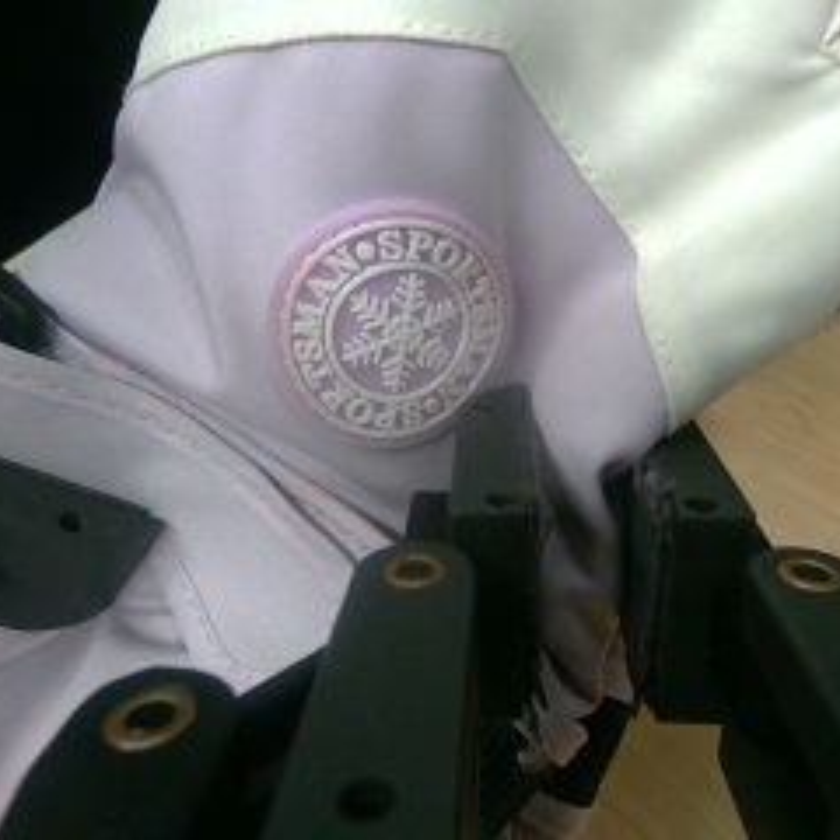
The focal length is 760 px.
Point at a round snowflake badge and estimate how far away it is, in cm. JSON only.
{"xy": [393, 327], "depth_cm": 8.9}
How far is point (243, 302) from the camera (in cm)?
8.9
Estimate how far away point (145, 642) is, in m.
0.10
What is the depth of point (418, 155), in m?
0.08
